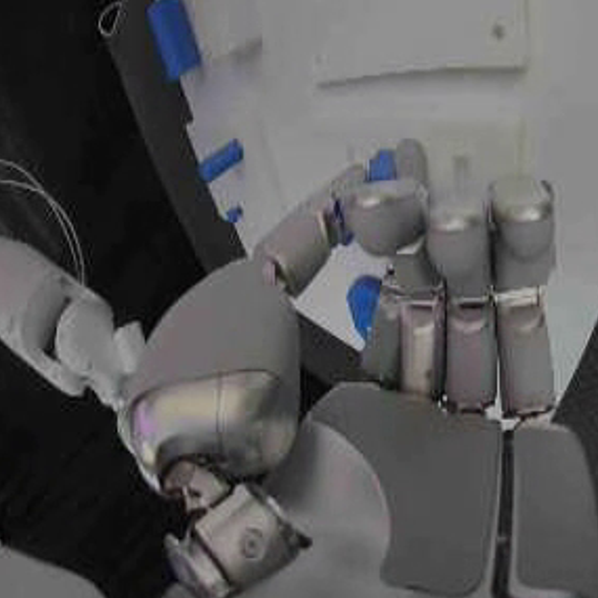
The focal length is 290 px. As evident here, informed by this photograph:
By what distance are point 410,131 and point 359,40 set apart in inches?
1.62

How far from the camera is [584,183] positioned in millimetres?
69

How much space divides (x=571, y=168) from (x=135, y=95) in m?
0.652

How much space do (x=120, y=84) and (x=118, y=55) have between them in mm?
82

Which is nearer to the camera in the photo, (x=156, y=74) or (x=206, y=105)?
(x=206, y=105)

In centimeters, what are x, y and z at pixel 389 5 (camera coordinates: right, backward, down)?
(3.3, -8.3, -9.3)

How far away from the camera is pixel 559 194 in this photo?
80 mm

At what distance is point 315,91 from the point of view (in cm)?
14.5

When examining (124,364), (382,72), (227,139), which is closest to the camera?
(382,72)

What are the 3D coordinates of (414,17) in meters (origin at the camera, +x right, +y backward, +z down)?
(0.042, -0.079, -0.086)

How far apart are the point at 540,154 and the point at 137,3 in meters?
0.467

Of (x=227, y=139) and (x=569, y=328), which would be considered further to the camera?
(x=227, y=139)

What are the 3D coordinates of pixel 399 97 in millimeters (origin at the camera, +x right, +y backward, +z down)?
(46, -112, -75)

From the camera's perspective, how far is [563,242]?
8.9cm

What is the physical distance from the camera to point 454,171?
0.347ft

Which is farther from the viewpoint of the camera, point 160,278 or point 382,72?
point 160,278

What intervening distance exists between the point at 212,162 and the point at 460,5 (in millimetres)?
191

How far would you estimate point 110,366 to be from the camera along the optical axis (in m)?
0.282

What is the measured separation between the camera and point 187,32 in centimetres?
19.4

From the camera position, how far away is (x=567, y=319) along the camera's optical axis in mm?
105

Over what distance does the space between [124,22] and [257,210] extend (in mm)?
386

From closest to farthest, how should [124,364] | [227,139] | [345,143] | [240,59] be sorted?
[345,143]
[240,59]
[227,139]
[124,364]

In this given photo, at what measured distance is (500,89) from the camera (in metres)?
0.077
